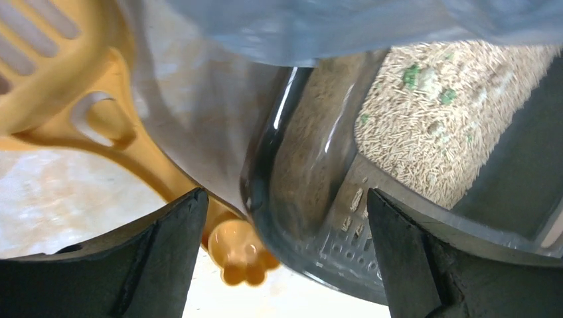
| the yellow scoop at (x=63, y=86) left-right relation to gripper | left |
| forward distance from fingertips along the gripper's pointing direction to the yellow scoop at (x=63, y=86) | 2.8 cm |
